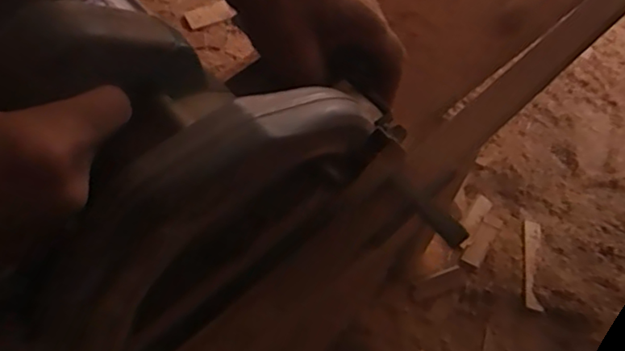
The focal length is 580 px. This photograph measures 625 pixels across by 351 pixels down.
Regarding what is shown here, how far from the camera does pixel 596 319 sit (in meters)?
0.960

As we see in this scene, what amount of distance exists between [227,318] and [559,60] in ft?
0.956

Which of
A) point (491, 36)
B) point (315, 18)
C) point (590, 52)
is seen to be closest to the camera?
point (315, 18)

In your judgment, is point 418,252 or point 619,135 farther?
point 619,135

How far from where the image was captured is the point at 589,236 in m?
1.100

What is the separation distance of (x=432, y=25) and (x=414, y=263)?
0.581 metres

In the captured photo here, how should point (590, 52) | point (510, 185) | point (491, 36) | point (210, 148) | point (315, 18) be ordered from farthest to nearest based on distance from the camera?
1. point (590, 52)
2. point (510, 185)
3. point (491, 36)
4. point (315, 18)
5. point (210, 148)

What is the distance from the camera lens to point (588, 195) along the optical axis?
1154mm

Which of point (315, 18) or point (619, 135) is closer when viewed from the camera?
point (315, 18)

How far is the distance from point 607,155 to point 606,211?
0.420ft

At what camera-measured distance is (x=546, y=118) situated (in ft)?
4.108

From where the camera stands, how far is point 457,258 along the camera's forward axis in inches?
40.93

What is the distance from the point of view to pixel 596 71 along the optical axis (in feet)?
4.232

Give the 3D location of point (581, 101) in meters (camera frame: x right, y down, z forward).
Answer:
(0.592, -0.164, 1.273)

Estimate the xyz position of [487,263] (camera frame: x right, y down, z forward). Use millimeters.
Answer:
(312, 157, 1032)

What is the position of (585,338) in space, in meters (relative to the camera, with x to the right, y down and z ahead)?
(0.455, 0.271, 0.962)

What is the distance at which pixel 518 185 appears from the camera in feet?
3.725

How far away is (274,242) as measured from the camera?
0.357m

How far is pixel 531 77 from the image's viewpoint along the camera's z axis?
408 mm

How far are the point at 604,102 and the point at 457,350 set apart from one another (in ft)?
2.205

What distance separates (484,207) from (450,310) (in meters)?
0.220

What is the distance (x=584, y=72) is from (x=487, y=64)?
2.971 ft
